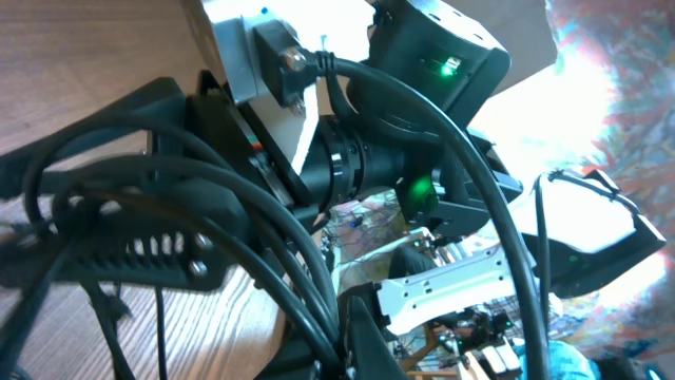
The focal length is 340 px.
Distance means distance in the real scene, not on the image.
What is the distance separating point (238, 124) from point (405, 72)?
0.08 meters

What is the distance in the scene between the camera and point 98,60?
43.0 centimetres

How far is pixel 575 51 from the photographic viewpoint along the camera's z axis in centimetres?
217.9

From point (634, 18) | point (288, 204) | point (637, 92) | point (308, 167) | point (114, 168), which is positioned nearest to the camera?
point (114, 168)

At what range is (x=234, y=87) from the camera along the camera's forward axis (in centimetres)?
11.5

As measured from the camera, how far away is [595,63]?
2.20m

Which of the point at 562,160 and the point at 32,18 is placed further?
the point at 562,160

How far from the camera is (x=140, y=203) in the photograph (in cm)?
10.9

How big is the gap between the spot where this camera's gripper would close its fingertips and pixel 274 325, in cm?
44.6

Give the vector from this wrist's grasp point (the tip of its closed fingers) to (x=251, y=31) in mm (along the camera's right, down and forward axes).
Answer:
(-25, -81, 6)

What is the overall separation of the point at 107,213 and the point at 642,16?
9.731 ft

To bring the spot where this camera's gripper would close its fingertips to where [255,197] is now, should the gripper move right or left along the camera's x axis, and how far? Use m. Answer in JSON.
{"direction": "left", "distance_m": 0.022}

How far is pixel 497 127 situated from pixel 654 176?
47.69 inches

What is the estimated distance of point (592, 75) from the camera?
7.300ft

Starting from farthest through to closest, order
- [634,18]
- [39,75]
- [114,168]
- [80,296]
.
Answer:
[634,18] > [39,75] > [80,296] > [114,168]

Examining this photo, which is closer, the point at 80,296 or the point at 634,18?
the point at 80,296

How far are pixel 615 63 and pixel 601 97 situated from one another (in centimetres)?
21.4

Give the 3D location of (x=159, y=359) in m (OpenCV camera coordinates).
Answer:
(-0.173, 0.163, 0.329)

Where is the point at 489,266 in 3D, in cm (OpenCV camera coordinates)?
(18.6, 9.2, 41.8)

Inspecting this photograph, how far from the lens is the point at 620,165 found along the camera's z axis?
2.42m

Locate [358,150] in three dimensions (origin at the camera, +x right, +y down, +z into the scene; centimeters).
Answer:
(1.1, -2.2, 18.5)

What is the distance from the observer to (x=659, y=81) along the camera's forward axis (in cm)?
220.9

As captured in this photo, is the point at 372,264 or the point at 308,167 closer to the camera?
the point at 308,167

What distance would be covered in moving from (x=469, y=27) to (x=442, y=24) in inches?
1.04

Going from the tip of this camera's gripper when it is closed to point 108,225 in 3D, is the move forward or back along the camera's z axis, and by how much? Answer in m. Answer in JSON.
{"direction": "forward", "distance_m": 0.025}

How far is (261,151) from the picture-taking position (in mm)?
146

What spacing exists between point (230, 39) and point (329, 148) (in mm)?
79
